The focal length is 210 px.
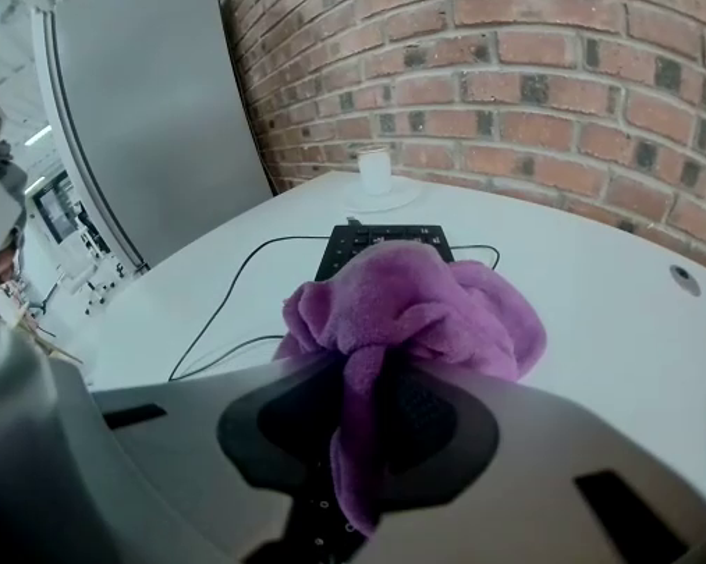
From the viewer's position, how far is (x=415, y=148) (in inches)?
13.31

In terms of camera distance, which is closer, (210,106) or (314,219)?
(314,219)

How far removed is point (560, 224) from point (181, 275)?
564 millimetres

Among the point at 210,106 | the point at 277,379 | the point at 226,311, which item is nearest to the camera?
the point at 277,379

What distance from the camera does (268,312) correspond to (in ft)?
0.665

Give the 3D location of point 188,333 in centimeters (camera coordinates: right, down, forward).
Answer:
(-17.9, 6.1, 20.0)

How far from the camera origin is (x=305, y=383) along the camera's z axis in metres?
0.080

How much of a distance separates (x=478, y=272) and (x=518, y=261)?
0.113 metres

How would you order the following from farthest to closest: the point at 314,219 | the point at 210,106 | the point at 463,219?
the point at 210,106 → the point at 314,219 → the point at 463,219

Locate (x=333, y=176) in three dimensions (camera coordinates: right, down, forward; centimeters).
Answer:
(-5.2, -26.6, 48.5)

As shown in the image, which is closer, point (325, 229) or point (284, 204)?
point (325, 229)

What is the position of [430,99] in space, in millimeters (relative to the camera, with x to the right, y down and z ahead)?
(129, -301, 254)

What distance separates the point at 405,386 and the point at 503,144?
1.178ft

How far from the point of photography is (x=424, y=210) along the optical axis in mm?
284

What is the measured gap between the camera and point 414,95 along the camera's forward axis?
26.5 cm

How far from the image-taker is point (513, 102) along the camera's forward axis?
0.180 m

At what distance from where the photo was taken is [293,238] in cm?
29.3

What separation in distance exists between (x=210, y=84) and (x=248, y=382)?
0.775 meters

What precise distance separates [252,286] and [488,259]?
0.263m

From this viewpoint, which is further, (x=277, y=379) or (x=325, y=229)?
(x=325, y=229)

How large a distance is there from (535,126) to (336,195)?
1.174 feet

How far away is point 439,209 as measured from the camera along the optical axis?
280mm

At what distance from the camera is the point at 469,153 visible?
0.279 meters
